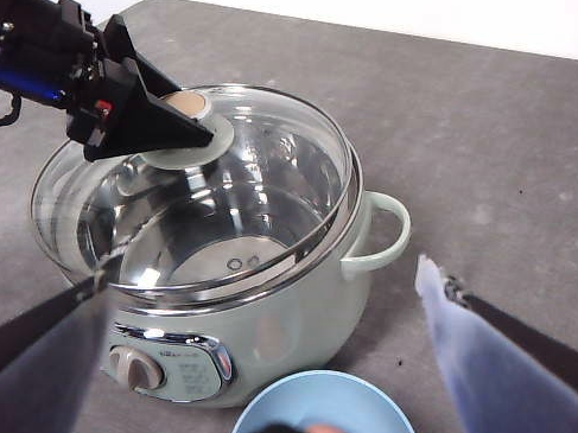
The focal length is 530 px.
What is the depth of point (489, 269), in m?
0.485
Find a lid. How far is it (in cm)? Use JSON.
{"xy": [226, 214], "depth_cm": 52.8}
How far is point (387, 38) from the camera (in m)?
0.837
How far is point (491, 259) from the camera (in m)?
0.494
